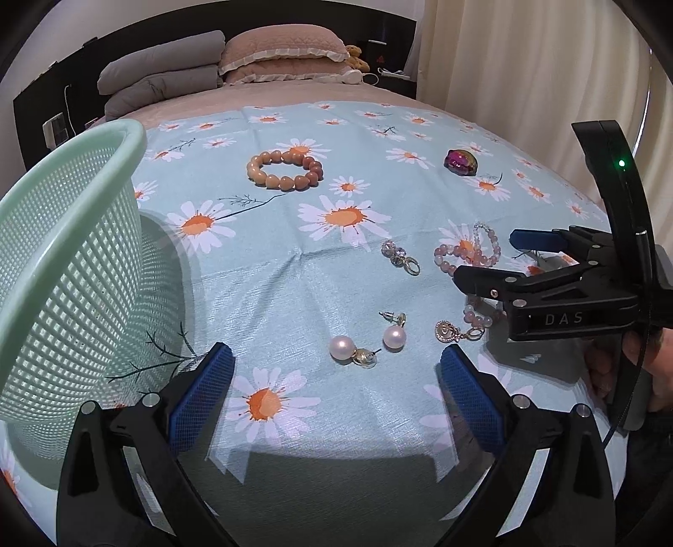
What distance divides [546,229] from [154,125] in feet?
2.358

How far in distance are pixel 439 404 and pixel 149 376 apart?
0.133 metres

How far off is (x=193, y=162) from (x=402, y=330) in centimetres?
25.2

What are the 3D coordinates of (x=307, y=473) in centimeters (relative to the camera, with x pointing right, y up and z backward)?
(-1.1, -7.2, -7.3)

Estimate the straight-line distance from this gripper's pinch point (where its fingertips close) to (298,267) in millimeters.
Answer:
45

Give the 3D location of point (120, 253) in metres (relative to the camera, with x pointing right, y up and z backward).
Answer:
(-0.084, 0.008, -0.075)

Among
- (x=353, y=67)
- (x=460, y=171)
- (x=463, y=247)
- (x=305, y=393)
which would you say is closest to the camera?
(x=305, y=393)

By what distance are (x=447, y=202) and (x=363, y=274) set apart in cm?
12.9

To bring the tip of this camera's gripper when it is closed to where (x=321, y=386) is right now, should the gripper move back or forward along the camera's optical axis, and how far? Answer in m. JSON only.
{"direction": "back", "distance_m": 0.031}

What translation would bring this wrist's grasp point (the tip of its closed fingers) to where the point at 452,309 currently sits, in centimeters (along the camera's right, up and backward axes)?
(6.6, 1.5, -0.6)

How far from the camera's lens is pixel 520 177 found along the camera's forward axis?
30.0 cm

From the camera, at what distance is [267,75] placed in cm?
94.6

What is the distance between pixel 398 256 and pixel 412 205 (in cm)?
6.6

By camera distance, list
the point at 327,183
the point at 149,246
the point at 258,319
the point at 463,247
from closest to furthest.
the point at 258,319 < the point at 149,246 < the point at 463,247 < the point at 327,183

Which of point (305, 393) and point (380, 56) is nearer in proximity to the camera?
point (305, 393)

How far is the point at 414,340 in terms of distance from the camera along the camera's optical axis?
12.0 cm

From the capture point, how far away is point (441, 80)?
3.700ft

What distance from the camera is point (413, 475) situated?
7.4cm

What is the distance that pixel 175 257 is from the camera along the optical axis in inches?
5.33

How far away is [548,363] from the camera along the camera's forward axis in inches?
4.28

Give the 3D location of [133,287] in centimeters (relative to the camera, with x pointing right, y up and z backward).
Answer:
(-9.8, -0.6, -9.7)

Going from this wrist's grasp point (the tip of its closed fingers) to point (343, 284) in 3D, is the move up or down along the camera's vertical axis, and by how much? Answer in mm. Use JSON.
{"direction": "up", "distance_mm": 29}

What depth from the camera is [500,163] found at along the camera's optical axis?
0.325 meters

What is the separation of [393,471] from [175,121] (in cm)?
58.4

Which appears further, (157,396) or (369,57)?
(369,57)

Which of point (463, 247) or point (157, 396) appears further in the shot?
point (463, 247)

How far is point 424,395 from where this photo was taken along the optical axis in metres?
0.100
